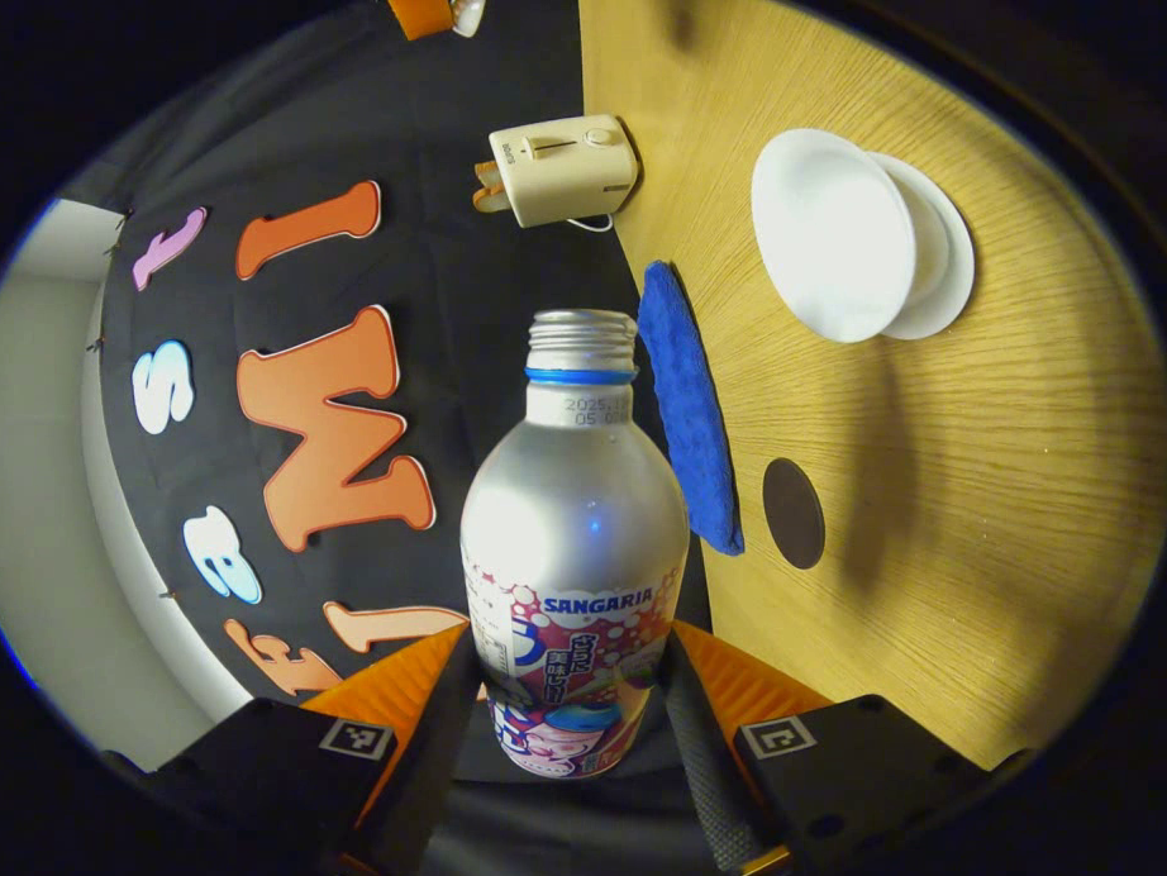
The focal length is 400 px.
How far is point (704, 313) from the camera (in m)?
0.34
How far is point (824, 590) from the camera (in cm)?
23.8
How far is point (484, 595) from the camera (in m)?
0.10
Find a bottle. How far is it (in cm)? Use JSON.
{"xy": [575, 523], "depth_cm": 8.7}
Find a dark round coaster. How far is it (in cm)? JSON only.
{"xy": [794, 514], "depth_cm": 27.3}
